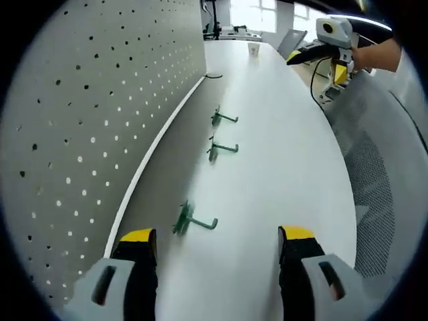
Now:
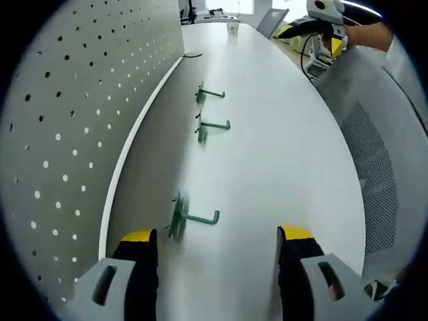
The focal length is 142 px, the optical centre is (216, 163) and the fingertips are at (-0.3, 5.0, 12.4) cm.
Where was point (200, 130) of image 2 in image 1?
[212, 151]
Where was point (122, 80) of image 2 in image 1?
[149, 99]
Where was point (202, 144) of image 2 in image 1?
[212, 163]
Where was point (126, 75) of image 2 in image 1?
[153, 94]
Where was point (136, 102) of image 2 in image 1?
[159, 118]
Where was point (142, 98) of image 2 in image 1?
[165, 115]
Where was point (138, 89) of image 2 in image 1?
[162, 107]
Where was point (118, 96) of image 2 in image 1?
[144, 112]
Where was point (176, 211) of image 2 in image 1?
[182, 214]
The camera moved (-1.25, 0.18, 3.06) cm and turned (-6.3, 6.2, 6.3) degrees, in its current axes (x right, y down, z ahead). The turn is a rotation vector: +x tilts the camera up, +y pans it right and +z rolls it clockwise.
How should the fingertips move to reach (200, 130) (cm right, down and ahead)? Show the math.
Match in image 1: (212, 151)
Lens distortion: small
With the camera's turn undone = (212, 151) rotated by (6.3, -6.2, -6.3) degrees = (194, 136)
Shift in x = 194 - 200 = -6 px, too small to triangulate
Estimated depth ~ 17.4 cm
Right of the camera = (x - centre x) * depth / focal length = (200 - 216) * 17.4 / 142 = -2.0 cm
Down from the camera = (y - centre y) * depth / focal length = (130 - 163) * 17.4 / 142 = -4.0 cm
Offset = (right, down, depth) - fingertips = (-2.0, -4.0, 17.4) - (-0.3, 5.0, 12.4) = (-1.7, -9.0, 5.0) cm
Between the fingers? no
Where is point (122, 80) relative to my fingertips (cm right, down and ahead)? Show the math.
Match in image 1: (149, 99)
Lens distortion: too large to triangulate
Estimated depth ~ 13.1 cm
Right of the camera ~ -12.4 cm
Down from the camera ~ -10.9 cm
Offset = (right, down, depth) - fingertips = (-12.4, -10.9, 13.1) - (-0.3, 5.0, 12.4) = (-12.1, -15.9, 0.7) cm
Between the fingers? no
